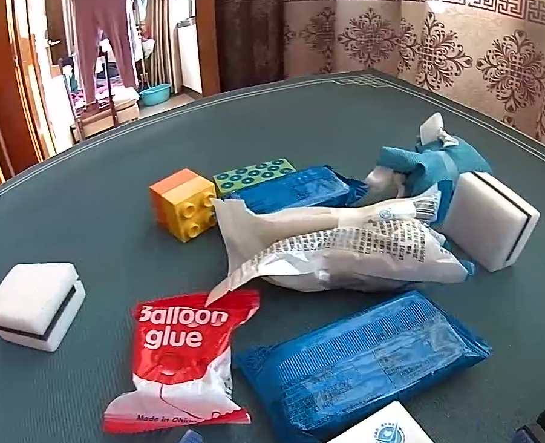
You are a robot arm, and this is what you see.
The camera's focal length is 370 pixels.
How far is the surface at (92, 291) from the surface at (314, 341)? The segment joining the surface at (92, 291) and the surface at (314, 341) has a length of 15.7cm.
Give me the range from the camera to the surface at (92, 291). The surface at (92, 291) has a depth from the camera of 22.3cm.
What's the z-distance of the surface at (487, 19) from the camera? The surface at (487, 19) sits 45.3cm from the camera.
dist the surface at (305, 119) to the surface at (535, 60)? Measured point to point, the surface at (305, 119) and the surface at (535, 60) are 38.5cm apart.
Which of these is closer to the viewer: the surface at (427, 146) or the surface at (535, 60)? Checking the surface at (427, 146) against the surface at (535, 60), the one with less depth is the surface at (427, 146).
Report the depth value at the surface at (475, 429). The distance between the camera and the surface at (475, 429) comes out to 12.4cm.
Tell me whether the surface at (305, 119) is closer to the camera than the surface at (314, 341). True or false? False
